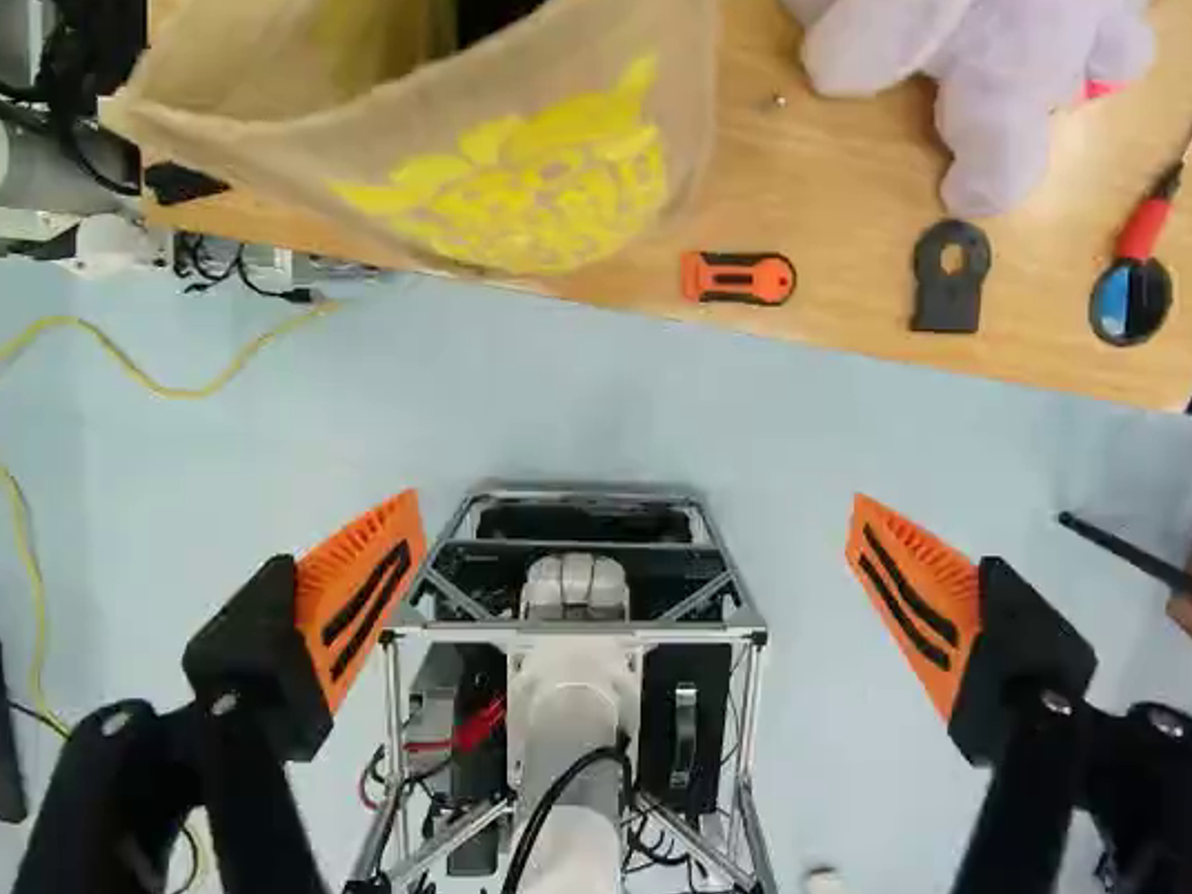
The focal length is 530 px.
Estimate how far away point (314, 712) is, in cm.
11.8
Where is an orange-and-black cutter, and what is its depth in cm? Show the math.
Location: (739, 281)
Edges: (681, 279), (795, 279)
Span in the image = 795 - 681 = 114 px
Physical span ≈ 10.6 cm
Depth = focal length * physical span / span in the image = 530 * 10.6 / 114 = 49.3 cm
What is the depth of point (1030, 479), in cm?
135.3
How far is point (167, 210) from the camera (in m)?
0.467
